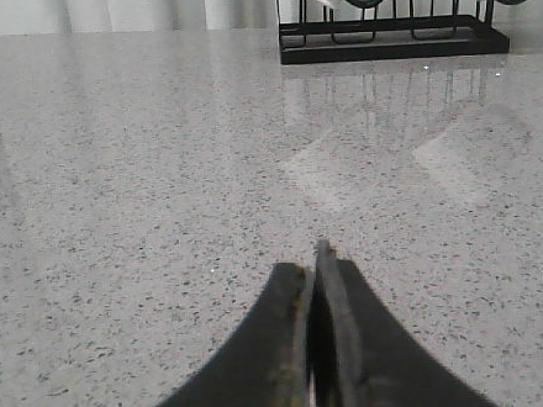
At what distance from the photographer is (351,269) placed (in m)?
0.115

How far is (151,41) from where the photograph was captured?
0.715m

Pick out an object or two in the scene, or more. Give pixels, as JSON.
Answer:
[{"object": "black wire rack", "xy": [396, 41]}]

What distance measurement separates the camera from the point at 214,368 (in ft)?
0.263

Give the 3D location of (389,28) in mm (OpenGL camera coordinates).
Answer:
(138, 204, -691)

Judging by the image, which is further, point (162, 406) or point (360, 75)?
point (360, 75)

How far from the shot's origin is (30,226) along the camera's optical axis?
1.083 feet

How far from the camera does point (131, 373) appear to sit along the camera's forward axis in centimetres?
22.6

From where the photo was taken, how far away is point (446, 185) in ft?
1.105

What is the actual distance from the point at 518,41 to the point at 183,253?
48.3cm

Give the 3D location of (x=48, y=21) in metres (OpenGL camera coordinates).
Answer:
(-0.281, 0.231, -0.779)

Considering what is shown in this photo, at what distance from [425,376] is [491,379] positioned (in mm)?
148

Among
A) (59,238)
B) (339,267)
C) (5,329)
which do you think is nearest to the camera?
(339,267)

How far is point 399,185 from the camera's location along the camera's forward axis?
34.1 centimetres

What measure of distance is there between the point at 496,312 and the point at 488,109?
0.246 metres

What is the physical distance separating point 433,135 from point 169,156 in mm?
178

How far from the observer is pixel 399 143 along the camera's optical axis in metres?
0.395
